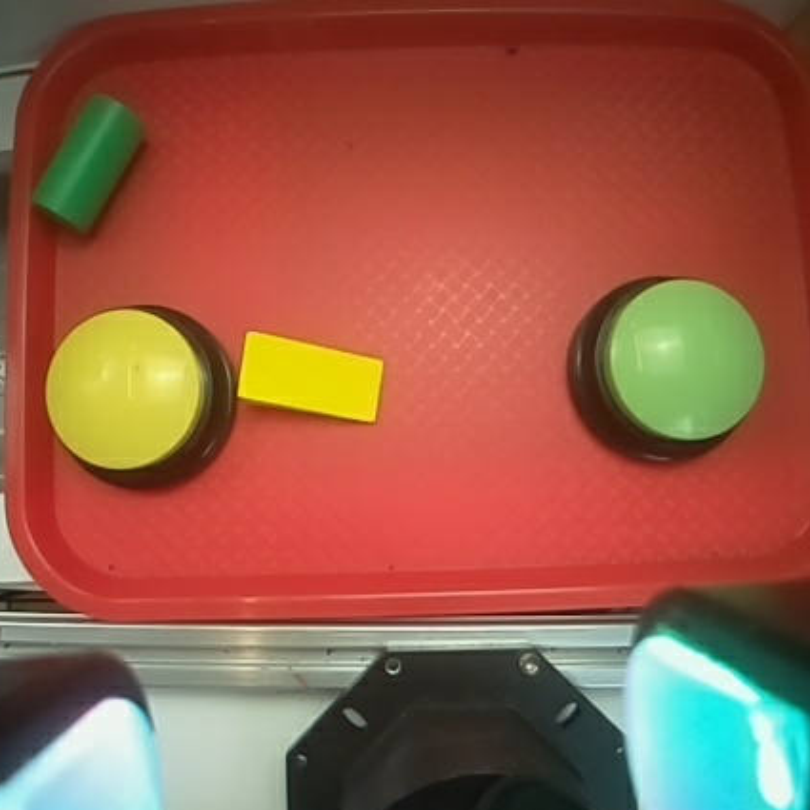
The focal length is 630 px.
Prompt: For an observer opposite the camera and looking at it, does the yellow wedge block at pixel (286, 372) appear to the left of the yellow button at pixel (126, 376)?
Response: Yes

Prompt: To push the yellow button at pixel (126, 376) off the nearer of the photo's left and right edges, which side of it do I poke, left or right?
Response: Right

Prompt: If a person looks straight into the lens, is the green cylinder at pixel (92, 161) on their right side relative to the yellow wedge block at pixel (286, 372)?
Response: Yes

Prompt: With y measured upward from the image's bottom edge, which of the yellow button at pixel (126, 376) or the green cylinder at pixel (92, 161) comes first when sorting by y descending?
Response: The green cylinder

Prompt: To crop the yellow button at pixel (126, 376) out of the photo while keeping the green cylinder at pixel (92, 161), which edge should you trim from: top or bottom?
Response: Bottom

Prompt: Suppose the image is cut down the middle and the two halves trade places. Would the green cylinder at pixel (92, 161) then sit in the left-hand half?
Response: No

